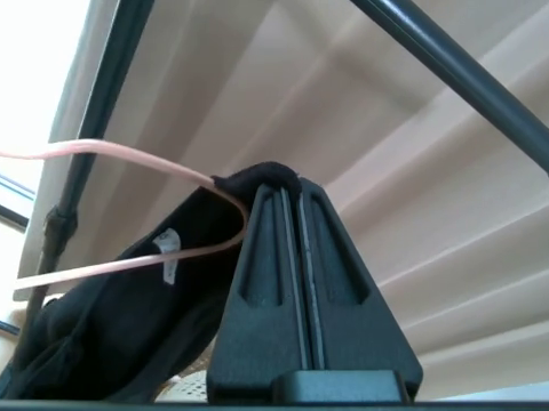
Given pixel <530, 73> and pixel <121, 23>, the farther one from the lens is pixel <530, 73>.
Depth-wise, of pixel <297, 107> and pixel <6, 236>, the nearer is pixel <297, 107>.
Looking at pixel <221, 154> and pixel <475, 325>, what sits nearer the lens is pixel <221, 154>.
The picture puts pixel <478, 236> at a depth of 542 mm.
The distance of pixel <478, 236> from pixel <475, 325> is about 276 mm.
